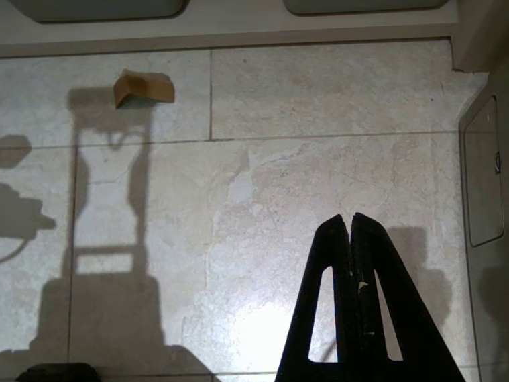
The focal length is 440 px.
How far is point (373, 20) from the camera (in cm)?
60.5
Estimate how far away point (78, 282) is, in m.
0.611
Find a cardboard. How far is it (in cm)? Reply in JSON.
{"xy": [142, 84], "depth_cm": 61.2}
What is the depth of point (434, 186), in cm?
61.6
